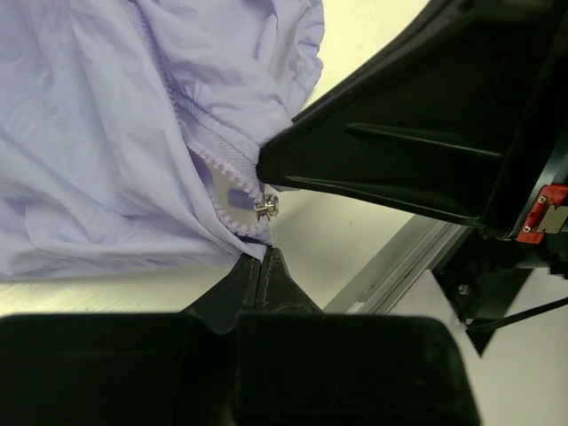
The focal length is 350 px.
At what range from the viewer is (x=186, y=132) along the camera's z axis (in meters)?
0.159

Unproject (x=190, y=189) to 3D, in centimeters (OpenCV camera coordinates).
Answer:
(-3.7, -1.1, 14.8)

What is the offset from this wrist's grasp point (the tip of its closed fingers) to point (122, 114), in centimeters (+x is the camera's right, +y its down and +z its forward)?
(-7.0, -6.7, 1.9)

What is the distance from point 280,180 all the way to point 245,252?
3.0 centimetres

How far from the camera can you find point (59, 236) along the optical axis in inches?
7.35

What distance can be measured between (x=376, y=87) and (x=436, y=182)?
0.132ft

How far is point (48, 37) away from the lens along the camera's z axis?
19.9 centimetres

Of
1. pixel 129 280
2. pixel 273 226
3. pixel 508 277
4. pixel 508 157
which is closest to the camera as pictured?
pixel 508 157

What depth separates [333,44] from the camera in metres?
0.361

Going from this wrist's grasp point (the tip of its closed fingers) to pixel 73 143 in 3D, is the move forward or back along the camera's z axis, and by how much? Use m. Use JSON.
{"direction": "forward", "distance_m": 0.045}

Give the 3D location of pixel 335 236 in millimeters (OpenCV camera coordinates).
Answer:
(54, 19, 325)

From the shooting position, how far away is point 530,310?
0.330m

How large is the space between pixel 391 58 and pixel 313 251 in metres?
0.221

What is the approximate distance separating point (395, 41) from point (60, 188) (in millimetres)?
178

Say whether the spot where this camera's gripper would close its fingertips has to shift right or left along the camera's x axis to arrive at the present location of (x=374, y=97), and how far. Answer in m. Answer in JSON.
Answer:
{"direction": "right", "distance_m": 0.037}

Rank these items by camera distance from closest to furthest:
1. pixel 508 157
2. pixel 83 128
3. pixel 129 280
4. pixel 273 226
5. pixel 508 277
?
pixel 508 157 < pixel 83 128 < pixel 129 280 < pixel 273 226 < pixel 508 277

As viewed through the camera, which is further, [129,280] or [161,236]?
[129,280]

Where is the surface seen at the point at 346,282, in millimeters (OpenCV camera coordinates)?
(64, 61, 322)

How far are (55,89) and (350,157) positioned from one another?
0.181m

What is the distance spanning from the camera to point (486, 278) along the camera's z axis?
39.9cm

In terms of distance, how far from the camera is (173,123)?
0.157 meters

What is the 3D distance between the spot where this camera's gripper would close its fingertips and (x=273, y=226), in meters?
0.150

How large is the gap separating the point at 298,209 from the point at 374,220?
0.286 feet

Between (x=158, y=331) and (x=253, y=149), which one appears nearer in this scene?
(x=158, y=331)

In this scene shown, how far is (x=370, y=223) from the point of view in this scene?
0.345m

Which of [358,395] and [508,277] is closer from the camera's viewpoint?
[358,395]

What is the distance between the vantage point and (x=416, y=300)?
13.85 inches
